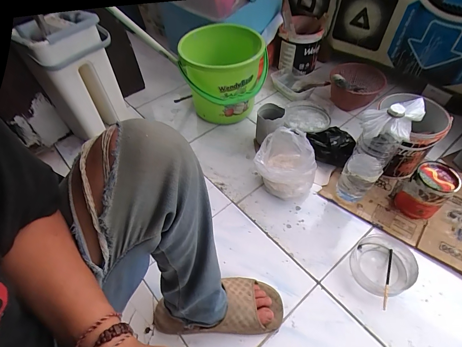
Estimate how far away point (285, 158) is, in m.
0.710
